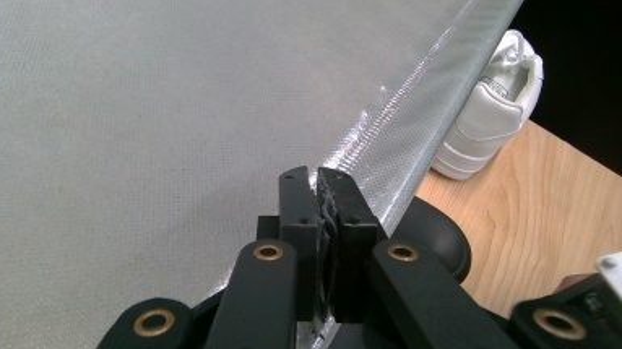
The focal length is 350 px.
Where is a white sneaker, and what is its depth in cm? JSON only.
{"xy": [501, 103], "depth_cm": 31.9}
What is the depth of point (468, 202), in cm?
38.8
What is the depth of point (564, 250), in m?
0.381
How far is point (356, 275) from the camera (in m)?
0.081
